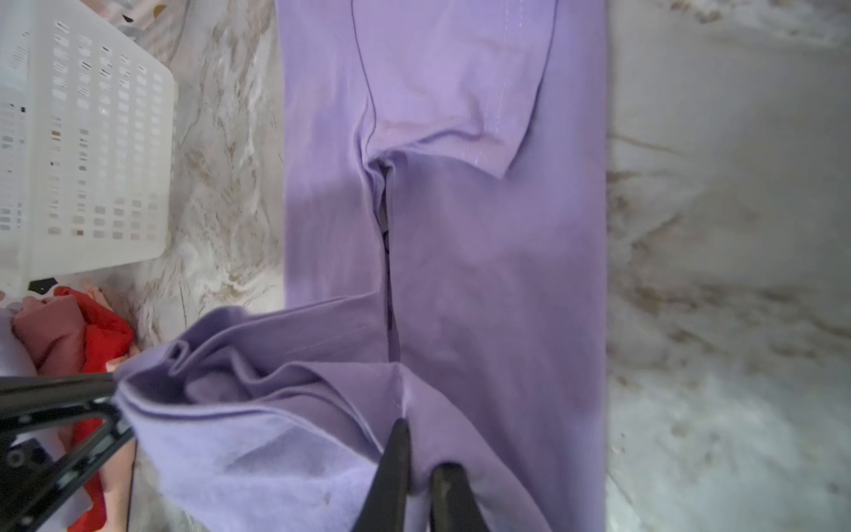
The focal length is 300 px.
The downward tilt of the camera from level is 60 degrees.
